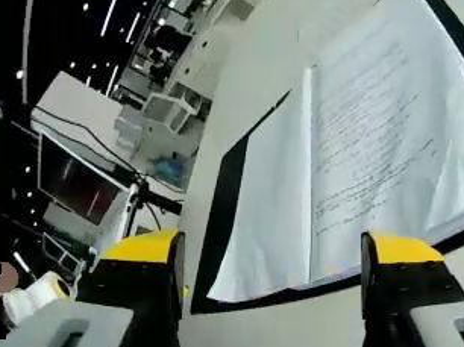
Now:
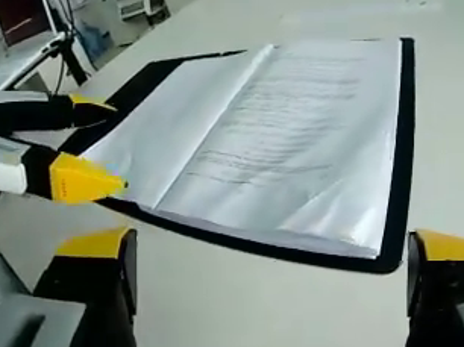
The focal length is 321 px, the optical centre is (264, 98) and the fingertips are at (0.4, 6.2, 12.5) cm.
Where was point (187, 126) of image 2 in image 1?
[289, 191]
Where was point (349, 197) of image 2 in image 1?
out of view
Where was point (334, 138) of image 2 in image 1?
[419, 110]
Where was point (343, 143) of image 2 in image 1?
[429, 108]
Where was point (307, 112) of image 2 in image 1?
[379, 104]
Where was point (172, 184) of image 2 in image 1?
[310, 251]
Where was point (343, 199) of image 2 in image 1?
out of view
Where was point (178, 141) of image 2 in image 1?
[290, 210]
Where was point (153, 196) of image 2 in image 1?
[301, 271]
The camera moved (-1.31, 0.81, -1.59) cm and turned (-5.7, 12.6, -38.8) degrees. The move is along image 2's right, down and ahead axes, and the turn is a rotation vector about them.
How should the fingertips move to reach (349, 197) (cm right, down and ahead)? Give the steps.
In image 1: out of view, so can't triangulate
Depth by eye ≈ 20.0 cm
Right of the camera ≈ 5.6 cm
Down from the camera ≈ 6.6 cm
Offset = (right, down, depth) - fingertips = (5.6, 6.6, 20.0) - (0.4, 6.2, 12.5) = (5.2, 0.4, 7.5) cm
Between the fingers? no
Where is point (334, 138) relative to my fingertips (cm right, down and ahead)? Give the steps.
In image 1: (419, 110)
Lens distortion: too large to triangulate
Depth by eye ≈ 26.7 cm
Right of the camera ≈ 5.9 cm
Down from the camera ≈ 3.5 cm
Offset = (right, down, depth) - fingertips = (5.9, 3.5, 26.7) - (0.4, 6.2, 12.5) = (5.5, -2.7, 14.2) cm
Between the fingers? no
